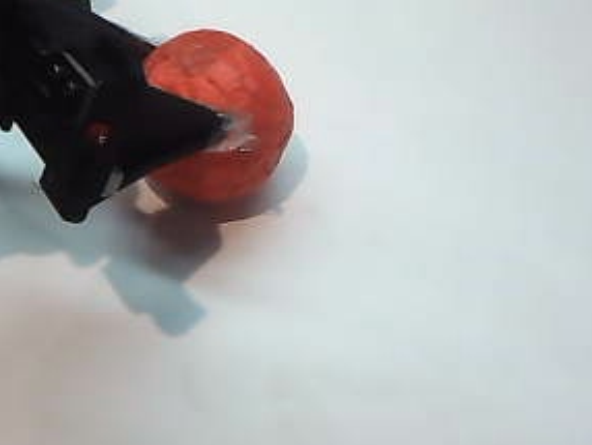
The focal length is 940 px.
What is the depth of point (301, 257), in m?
0.41
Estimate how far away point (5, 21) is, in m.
0.30
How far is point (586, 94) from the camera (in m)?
0.46
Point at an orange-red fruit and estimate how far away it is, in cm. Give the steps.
Pixel: (214, 69)
Edge pixels: (216, 31), (225, 200)
Span in the image = sqrt((225 - 216)^2 + (200 - 31)^2) = 169 px
Real span ≈ 7.1 cm
Distance = focal length * real span / span in the image = 940 * 7.1 / 169 = 39.5 cm
